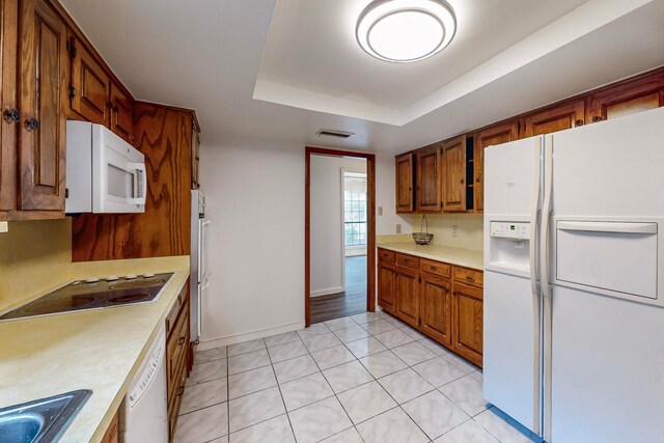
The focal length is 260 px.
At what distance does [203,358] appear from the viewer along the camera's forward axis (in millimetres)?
2383

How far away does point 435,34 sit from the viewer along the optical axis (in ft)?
4.20

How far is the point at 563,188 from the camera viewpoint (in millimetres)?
1336

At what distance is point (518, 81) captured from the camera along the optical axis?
5.21 feet

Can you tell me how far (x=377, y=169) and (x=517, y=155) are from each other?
2.05 metres

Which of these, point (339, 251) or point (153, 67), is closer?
point (153, 67)

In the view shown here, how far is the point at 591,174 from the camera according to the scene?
4.09 feet

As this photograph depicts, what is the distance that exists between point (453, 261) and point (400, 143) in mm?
1439

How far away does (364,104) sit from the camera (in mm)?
2227

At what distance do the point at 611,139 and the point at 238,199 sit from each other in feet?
8.86

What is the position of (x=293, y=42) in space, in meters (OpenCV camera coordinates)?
(-0.22, -1.00, 1.46)

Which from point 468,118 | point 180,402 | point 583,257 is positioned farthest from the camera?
point 468,118

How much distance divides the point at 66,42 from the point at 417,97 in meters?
2.09

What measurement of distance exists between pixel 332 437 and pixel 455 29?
234 centimetres

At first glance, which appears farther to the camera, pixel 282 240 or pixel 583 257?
pixel 282 240

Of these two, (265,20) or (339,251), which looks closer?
(265,20)

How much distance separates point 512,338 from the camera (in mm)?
1563

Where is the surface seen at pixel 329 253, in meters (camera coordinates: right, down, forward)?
(-0.04, 0.53, 4.31)

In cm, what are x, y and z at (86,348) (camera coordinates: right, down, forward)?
(-82, 42, 87)

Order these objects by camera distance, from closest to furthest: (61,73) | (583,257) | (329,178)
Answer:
(61,73)
(583,257)
(329,178)

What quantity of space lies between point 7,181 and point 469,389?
268cm

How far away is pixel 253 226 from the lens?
2.77 m

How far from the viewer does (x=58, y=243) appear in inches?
63.0
